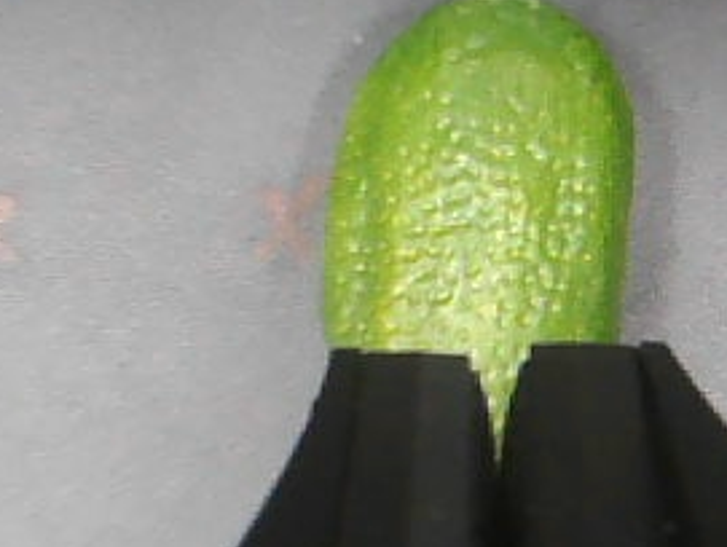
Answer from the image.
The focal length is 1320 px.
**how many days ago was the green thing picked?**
Can't tell from a photo when it was picked.

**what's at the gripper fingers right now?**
A green, cucumber-like object is at the black fingers, and looks to be held or touched by them.

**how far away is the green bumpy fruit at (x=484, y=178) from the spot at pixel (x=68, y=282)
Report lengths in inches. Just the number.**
3.3

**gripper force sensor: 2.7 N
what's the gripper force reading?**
2.7 N

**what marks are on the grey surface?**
There are faint reddish marks on it, one of them shaped like an X.

